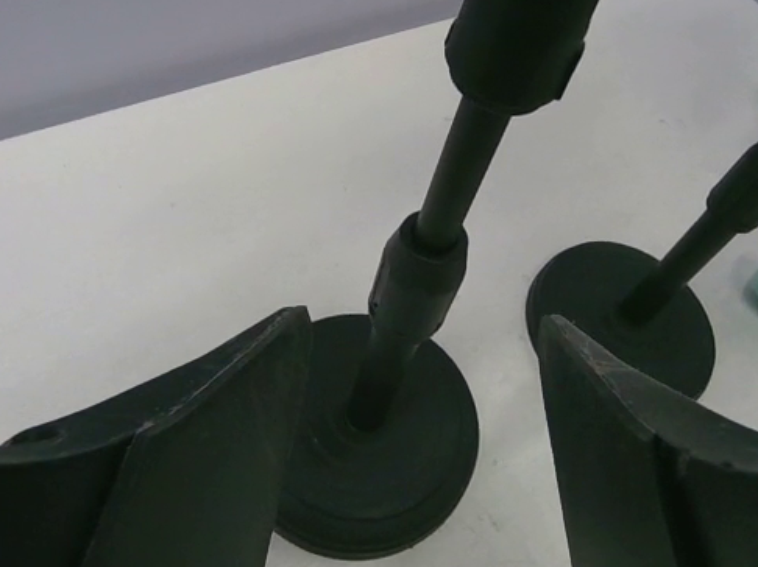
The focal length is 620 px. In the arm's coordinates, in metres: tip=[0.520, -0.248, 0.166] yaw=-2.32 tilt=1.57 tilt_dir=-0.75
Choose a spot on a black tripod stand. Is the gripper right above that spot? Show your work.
Black tripod stand: at (384, 457)
Going straight down, the gripper lands at: (357, 494)
Gap right in the image ≈ 0.010 m
Gap up in the image ≈ 0.016 m
Image right, in the arm's axes = (cos(yaw), sin(yaw)) = (cos(-2.32), sin(-2.32)) = (-0.681, -0.732)
Image up, in the arm's axes = (-sin(yaw), cos(yaw)) = (0.732, -0.681)
Move = gap right × image right + gap up × image up = 0.010 × (-0.681, -0.732) + 0.016 × (0.732, -0.681) = (0.005, -0.018) m
Goal = tip + move = (0.520, -0.248) + (0.005, -0.018) = (0.525, -0.266) m
Length of the move = √(0.005² + (-0.018)²) = 0.019 m
Lined up (within 0.02 m)? 0.019 < 0.02, so yes
